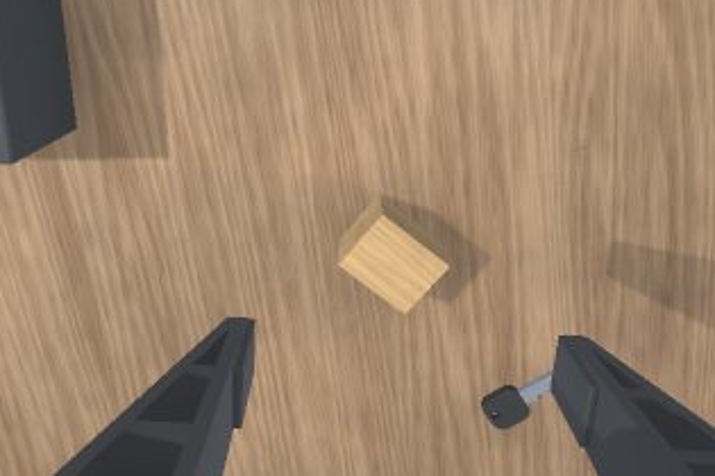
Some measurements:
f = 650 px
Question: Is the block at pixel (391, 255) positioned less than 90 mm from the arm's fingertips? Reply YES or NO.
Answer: NO

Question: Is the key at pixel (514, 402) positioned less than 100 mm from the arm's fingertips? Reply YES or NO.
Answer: NO

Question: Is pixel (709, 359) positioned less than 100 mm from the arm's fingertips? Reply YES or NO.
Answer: NO

